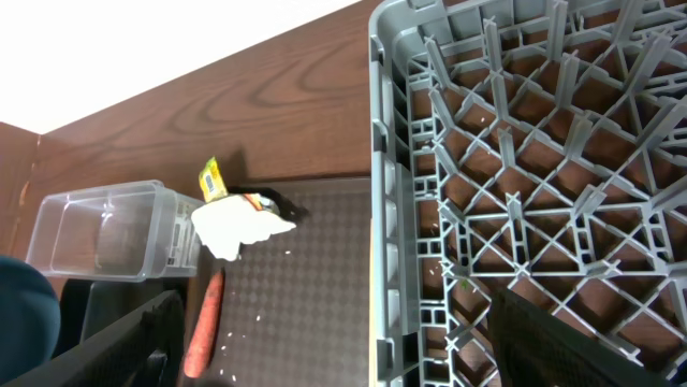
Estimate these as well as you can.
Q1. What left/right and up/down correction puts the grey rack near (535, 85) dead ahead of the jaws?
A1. I'd say 18.9cm to the right and 2.5cm up.

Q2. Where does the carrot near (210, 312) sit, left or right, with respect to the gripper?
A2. Left, that's it.

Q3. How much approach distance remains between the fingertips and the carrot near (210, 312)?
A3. 28.2cm in the pointing direction.

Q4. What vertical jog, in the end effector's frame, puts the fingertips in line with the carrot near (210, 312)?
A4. Move the gripper 26.7cm down.

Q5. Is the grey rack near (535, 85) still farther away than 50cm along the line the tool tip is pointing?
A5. no

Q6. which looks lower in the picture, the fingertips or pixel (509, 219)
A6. The fingertips are lower in the picture.

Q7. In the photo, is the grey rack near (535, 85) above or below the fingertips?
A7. The grey rack near (535, 85) appears above the fingertips in the photo.

